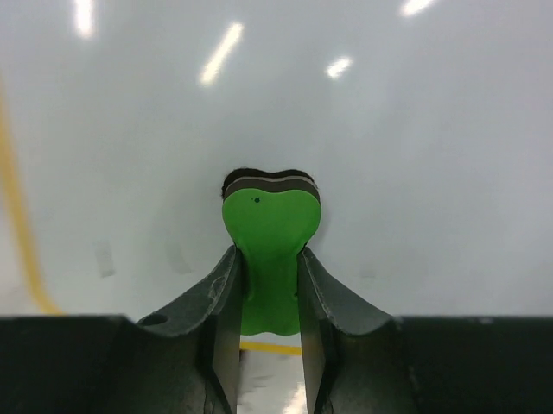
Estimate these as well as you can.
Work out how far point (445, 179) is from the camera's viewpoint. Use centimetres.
Roughly 14.9 centimetres
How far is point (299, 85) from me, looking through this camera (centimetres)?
Roughly 13.9 centimetres
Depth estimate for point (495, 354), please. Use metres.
Roughly 0.032 metres
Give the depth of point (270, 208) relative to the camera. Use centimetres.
Roughly 12.5 centimetres
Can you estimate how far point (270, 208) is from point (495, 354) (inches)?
Roughly 3.8 inches
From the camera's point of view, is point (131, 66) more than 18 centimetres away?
No
